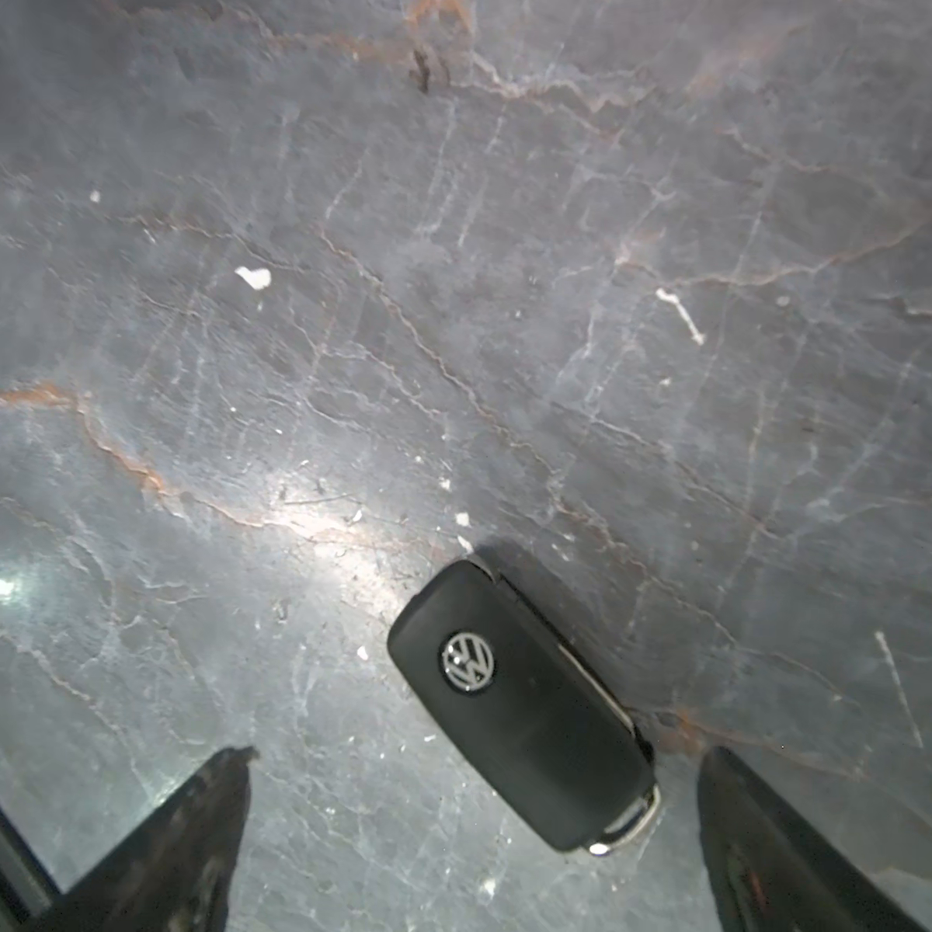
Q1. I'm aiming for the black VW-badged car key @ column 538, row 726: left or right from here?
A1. Right.

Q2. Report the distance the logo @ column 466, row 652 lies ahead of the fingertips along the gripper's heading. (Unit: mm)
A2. About 25 mm.

